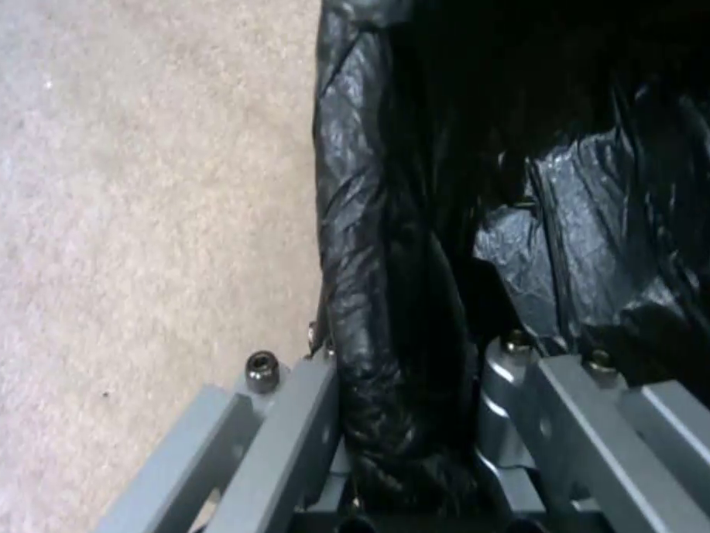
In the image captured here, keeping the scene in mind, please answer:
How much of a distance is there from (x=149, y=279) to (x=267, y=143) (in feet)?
0.399

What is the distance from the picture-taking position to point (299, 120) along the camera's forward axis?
1.073ft

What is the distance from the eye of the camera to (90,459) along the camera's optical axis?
245 mm

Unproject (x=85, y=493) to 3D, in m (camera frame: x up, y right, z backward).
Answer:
(-0.109, -0.173, -0.240)

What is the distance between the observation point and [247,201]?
300 millimetres

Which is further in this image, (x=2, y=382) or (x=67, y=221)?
(x=67, y=221)

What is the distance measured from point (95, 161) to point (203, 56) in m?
0.115

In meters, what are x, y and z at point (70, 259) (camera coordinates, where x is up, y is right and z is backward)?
(0.004, -0.214, -0.282)

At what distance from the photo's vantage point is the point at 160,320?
0.270m

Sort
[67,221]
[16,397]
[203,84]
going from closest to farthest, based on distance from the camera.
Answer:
[16,397]
[67,221]
[203,84]

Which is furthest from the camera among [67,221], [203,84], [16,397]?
[203,84]

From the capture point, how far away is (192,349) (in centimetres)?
26.5

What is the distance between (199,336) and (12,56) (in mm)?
277

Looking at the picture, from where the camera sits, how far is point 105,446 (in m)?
0.247

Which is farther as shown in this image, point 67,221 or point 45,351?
point 67,221

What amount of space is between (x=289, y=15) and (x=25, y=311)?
0.284m

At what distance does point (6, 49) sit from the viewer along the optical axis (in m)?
0.340

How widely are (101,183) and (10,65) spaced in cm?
13.6

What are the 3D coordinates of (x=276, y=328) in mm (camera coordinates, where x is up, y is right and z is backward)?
(-33, -56, -271)

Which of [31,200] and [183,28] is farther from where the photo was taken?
[183,28]

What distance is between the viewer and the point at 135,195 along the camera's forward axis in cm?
30.1

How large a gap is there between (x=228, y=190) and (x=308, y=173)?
6.4cm

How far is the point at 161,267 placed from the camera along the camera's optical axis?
28.1 centimetres
